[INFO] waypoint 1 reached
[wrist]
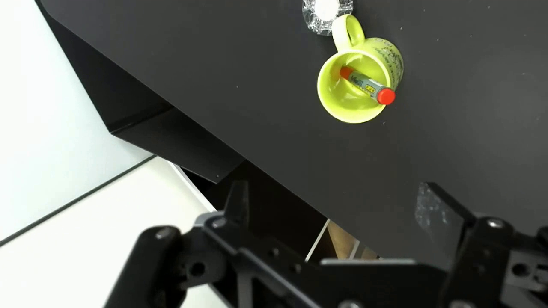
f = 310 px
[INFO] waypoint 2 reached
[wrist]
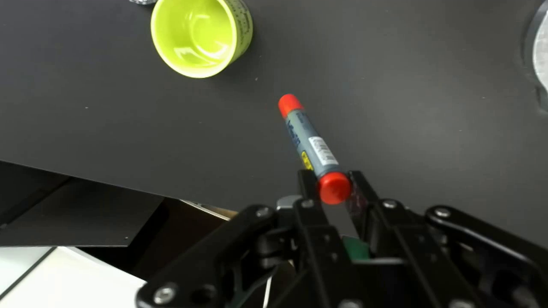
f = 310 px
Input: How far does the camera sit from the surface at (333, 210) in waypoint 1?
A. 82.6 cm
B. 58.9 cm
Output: B.
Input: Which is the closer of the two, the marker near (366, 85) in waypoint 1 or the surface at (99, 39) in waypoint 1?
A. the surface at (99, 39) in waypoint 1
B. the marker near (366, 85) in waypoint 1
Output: B.
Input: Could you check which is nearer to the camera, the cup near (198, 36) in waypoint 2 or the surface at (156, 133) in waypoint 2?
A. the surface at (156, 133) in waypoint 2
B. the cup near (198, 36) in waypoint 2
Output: B.
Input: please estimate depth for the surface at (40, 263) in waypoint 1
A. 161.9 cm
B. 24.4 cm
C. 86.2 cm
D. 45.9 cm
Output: C.
